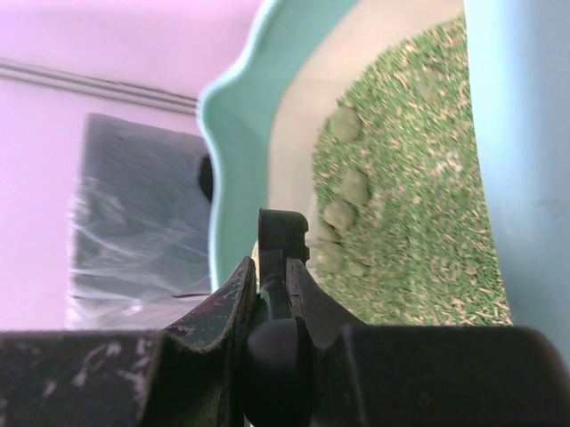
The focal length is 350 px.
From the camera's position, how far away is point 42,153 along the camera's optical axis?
71.1 centimetres

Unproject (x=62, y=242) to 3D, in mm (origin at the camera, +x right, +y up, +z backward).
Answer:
(-450, -53, -701)

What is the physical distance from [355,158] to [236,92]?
13.9cm

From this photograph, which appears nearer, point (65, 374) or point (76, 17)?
point (65, 374)

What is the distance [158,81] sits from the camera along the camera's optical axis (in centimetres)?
79.1

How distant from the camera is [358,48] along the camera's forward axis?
31.4 centimetres

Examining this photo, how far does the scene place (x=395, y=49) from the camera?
30.8 centimetres

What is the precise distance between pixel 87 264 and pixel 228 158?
16.4 centimetres

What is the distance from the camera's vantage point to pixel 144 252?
0.333 metres

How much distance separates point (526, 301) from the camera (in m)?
0.091

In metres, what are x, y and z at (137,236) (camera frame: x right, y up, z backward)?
(-0.140, -0.019, -0.332)

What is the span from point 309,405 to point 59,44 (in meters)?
0.828

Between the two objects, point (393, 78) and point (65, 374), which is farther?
point (393, 78)

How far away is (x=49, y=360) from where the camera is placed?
0.106ft

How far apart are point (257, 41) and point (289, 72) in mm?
70

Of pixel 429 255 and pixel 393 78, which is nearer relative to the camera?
pixel 429 255

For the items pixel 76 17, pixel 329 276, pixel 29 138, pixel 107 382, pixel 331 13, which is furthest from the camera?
pixel 29 138

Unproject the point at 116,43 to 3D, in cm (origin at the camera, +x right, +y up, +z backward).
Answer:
(-32.6, 33.5, -66.7)

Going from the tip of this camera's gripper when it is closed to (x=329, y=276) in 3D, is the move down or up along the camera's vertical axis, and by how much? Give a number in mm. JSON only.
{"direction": "down", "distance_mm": 44}

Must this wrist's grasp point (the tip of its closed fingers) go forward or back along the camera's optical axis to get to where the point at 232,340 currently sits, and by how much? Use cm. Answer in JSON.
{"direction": "back", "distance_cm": 8.2}

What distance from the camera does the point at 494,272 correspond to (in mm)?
230

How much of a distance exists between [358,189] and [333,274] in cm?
9.4

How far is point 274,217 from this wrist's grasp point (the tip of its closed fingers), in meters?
0.043

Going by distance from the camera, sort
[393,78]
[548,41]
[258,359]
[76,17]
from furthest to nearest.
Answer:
1. [76,17]
2. [393,78]
3. [548,41]
4. [258,359]

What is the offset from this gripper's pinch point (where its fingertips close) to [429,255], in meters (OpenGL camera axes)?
(0.120, -0.011, -0.130)

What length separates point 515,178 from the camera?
0.304ft

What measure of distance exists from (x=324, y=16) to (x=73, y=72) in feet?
2.280
